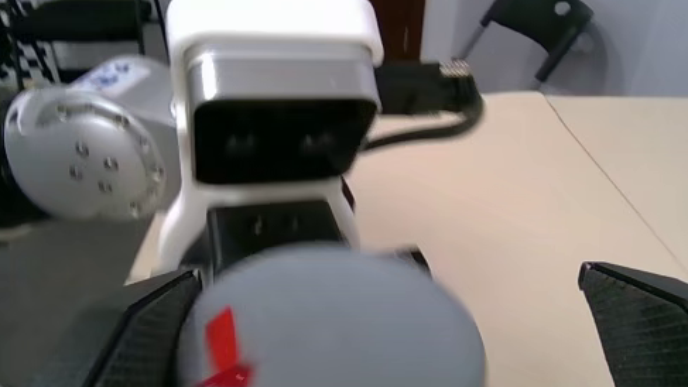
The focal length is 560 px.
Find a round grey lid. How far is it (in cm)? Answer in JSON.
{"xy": [362, 359], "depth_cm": 7.8}
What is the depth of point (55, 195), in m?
0.228
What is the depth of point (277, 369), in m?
0.077
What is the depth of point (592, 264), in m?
0.094
